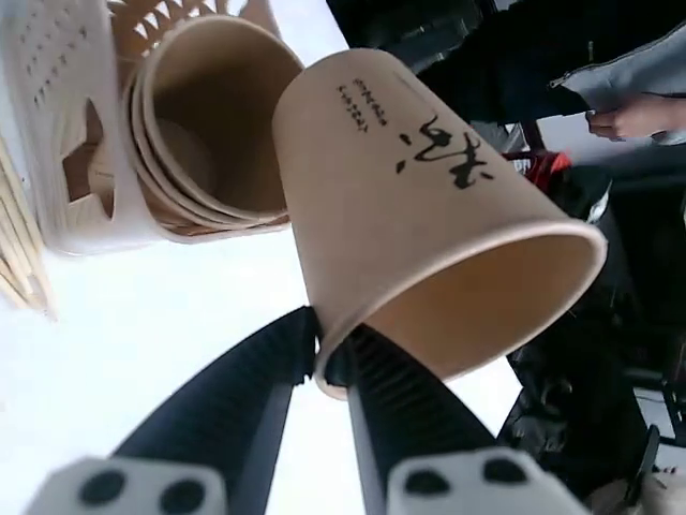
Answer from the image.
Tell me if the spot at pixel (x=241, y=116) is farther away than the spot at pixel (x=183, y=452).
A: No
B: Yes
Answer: B: Yes
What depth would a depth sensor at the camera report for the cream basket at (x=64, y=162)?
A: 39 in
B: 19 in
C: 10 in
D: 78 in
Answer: C: 10 in
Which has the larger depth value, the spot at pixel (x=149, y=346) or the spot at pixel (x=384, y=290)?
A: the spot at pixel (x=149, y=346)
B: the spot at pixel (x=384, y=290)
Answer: A: the spot at pixel (x=149, y=346)
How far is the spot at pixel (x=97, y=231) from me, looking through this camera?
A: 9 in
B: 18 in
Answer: A: 9 in
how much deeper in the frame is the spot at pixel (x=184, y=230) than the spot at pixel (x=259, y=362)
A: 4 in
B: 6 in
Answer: A: 4 in
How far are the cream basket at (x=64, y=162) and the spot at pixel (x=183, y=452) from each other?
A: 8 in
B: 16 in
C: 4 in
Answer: A: 8 in
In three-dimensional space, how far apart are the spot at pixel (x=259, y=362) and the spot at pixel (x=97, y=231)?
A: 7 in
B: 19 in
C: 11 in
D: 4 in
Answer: A: 7 in
